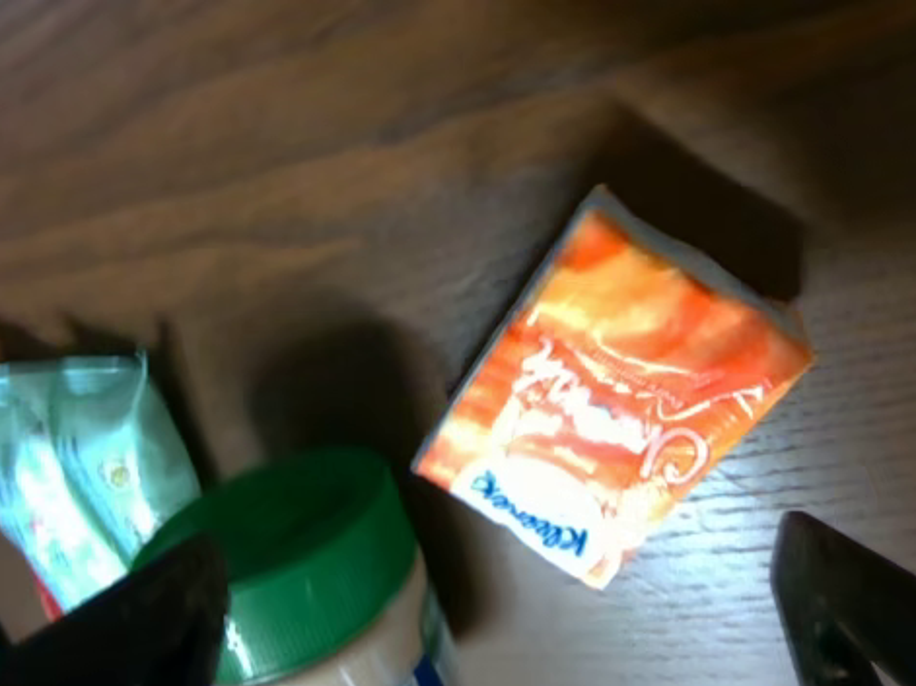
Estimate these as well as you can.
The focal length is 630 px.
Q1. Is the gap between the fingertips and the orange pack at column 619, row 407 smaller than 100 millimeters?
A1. Yes.

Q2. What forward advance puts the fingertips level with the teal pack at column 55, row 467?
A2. Approx. 82 millimeters.

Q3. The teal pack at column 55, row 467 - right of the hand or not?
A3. No.

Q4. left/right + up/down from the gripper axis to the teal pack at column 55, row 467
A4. Left by 129 millimeters / down by 39 millimeters.

